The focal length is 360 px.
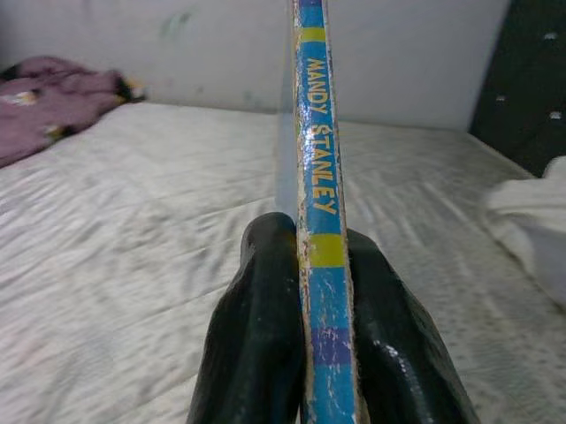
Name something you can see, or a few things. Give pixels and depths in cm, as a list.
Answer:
- purple blanket [53, 87]: 122.0 cm

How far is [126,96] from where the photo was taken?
1.305 meters

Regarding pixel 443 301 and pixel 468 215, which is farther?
pixel 468 215

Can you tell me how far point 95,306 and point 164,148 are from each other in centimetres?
57.5

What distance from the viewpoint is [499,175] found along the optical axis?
37.51 inches

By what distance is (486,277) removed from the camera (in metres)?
0.545

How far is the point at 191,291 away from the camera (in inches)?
18.10

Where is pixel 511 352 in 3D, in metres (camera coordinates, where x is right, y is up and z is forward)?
(0.268, -0.169, 0.418)

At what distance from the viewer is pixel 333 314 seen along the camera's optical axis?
0.061m

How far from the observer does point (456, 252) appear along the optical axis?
0.604 m

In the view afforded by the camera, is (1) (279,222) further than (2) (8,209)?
No

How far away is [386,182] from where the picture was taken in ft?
2.780

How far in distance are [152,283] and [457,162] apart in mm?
894

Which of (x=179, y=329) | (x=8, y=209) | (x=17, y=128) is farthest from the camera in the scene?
(x=17, y=128)

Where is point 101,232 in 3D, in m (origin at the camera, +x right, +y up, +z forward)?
(-0.288, -0.037, 0.562)

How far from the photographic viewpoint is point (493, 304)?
492 mm

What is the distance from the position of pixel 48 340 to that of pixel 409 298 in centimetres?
43.1

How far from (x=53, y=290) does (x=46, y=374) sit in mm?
130
